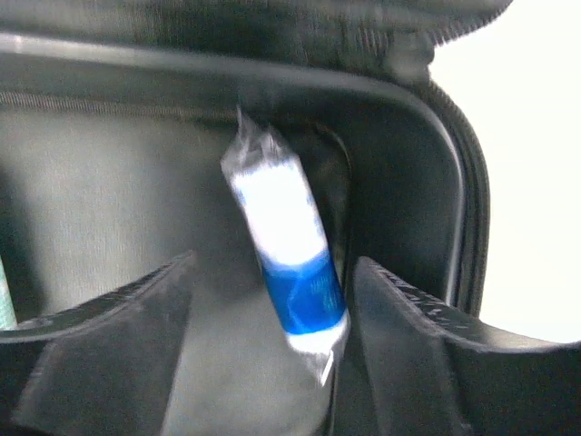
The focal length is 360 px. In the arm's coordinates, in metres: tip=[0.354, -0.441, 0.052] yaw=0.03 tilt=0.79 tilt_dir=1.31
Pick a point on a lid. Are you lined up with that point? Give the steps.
Lid: at (364, 36)
Spot straight below the gripper: (275, 262)
Gap right in the picture ≈ 0.006 m
Gap up in the picture ≈ 0.068 m
Picture right, in the arm's axes = (cos(yaw), sin(yaw)) = (cos(0.03), sin(0.03)) = (1.000, 0.030)
Picture up, in the arm's axes = (-sin(yaw), cos(yaw)) = (-0.030, 1.000)
Move = gap right × picture right + gap up × picture up = 0.006 × (1.000, 0.030) + 0.068 × (-0.030, 1.000) = (0.004, 0.068) m
Goal = tip + move = (0.354, -0.441) + (0.004, 0.068) = (0.358, -0.373) m
Distance to move = √(0.004² + 0.068²) = 0.068 m
Lined up (within 0.02 m)? 0.068 ≥ 0.02, so no
